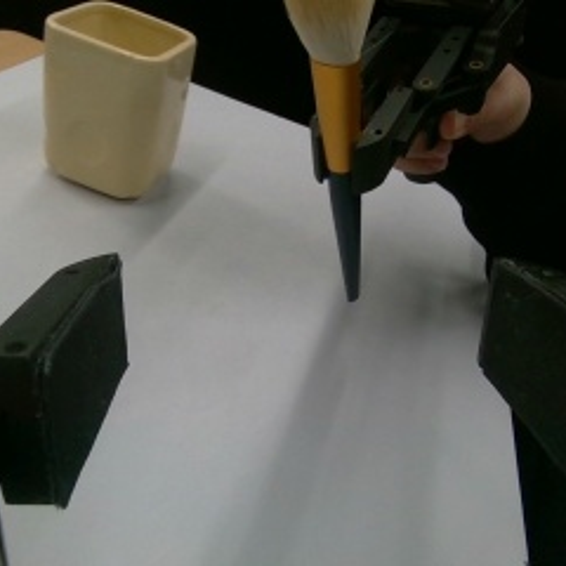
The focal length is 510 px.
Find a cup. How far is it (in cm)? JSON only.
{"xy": [116, 95], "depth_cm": 32.8}
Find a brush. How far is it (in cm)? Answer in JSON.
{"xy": [338, 130], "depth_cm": 17.4}
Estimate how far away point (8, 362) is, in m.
0.066
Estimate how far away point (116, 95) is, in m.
0.328
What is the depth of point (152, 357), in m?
0.290
